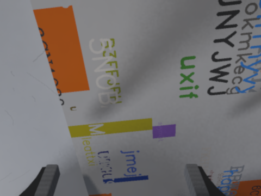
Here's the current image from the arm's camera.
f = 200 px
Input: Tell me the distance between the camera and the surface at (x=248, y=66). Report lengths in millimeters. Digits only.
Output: 95
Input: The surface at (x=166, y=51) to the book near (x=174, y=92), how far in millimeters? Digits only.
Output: 22
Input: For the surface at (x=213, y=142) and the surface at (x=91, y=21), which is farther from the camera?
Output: surface at (x=213, y=142)
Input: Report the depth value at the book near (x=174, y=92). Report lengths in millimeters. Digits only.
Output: 100
